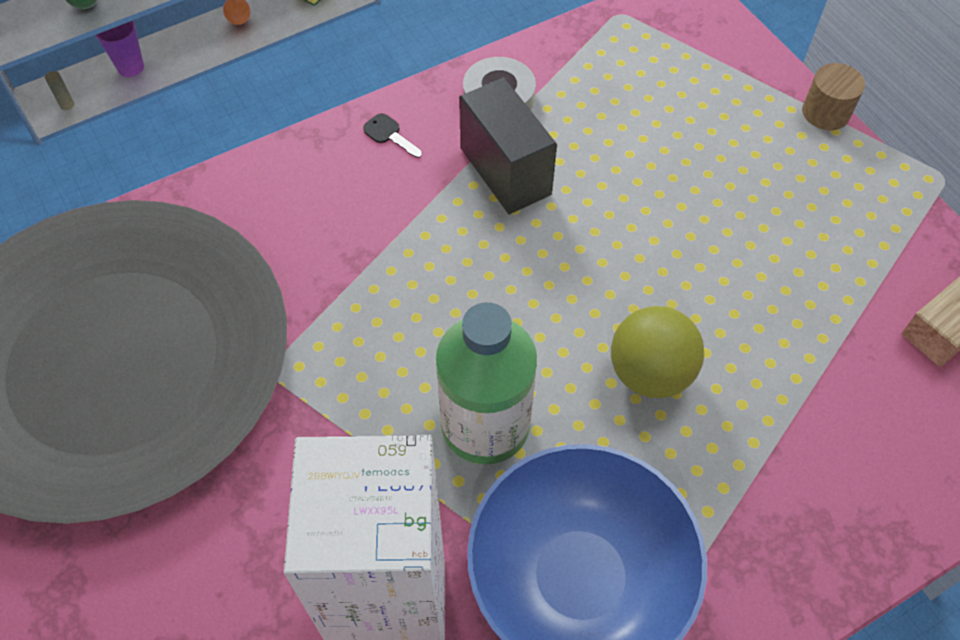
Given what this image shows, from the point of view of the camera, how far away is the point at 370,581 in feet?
1.52

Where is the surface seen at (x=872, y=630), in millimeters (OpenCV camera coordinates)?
(617, 488, 1536)

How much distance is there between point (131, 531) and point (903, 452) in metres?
0.55

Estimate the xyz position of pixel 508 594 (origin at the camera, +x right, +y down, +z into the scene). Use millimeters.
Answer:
(19, 179, 637)

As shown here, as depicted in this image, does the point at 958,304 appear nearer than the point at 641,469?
No

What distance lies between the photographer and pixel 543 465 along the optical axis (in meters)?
0.66

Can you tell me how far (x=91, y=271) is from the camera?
0.77 metres

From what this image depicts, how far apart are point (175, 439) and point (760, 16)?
1930mm

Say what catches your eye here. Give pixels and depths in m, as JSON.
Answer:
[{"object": "cylinder", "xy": [833, 96], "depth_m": 0.824}, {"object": "block", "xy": [507, 145], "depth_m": 0.759}]

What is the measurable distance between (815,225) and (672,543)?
313 millimetres

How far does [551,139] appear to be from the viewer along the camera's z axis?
763mm

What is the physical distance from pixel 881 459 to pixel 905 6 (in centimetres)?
61.4

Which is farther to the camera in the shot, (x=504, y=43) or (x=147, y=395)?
(x=504, y=43)

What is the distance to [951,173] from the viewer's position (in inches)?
44.32

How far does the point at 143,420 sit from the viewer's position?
0.71 metres

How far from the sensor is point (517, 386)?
0.61m

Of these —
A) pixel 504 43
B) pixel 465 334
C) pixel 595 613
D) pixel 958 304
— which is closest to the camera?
pixel 465 334

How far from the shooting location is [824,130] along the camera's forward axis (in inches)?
33.67
